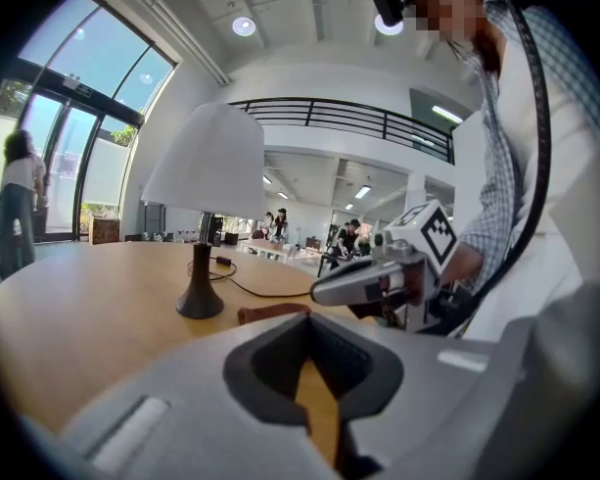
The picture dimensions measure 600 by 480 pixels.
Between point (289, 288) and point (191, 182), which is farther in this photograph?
point (289, 288)

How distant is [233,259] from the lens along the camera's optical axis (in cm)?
61.3

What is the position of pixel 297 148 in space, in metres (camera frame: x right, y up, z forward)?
(-0.054, 1.640, 2.385)

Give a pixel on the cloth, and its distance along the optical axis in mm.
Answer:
[273, 312], 254 mm

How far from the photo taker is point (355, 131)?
2.247 meters

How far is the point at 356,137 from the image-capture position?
211.0 cm

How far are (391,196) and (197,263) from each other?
4699mm

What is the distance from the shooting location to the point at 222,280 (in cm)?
38.3

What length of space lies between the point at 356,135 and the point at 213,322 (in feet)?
9.568

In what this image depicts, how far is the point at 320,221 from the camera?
5.971 metres

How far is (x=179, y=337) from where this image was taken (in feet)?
0.516

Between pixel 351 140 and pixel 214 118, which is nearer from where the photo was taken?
pixel 214 118

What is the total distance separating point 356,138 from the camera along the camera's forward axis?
211.1cm

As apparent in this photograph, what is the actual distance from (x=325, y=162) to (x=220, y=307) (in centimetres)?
337.5

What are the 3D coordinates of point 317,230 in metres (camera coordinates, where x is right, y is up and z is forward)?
(0.727, 0.385, 6.006)

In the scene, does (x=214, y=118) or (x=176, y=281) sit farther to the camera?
(x=176, y=281)

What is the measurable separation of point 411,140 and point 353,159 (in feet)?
4.162

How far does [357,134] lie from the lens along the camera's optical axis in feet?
6.888
